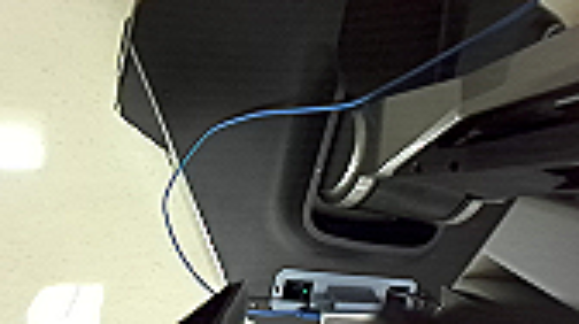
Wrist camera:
The estimated depth of point (74, 77) from the camera is 58.6 centimetres.
Along the viewing axis, point (232, 84) lies beyond point (453, 87) by 11.8 centimetres.
Of point (146, 284) and point (446, 160), the camera is closer to point (446, 160).
Checking point (401, 156) against point (43, 63), the one with less depth is point (401, 156).
